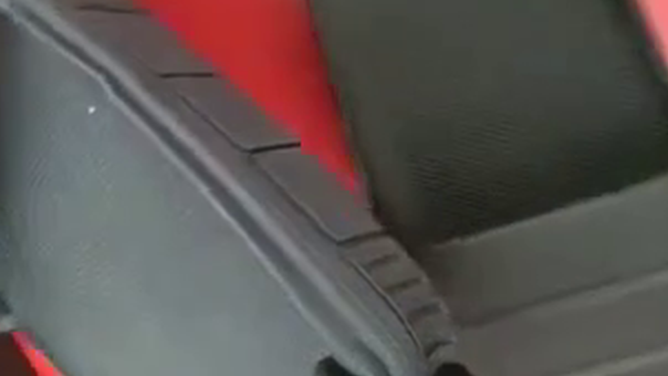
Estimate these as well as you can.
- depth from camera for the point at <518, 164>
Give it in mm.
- About 199 mm
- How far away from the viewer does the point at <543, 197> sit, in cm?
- About 19.6 cm
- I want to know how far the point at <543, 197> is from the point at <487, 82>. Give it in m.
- About 0.035 m
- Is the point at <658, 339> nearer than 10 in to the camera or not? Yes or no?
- Yes
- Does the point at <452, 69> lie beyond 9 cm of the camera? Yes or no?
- Yes
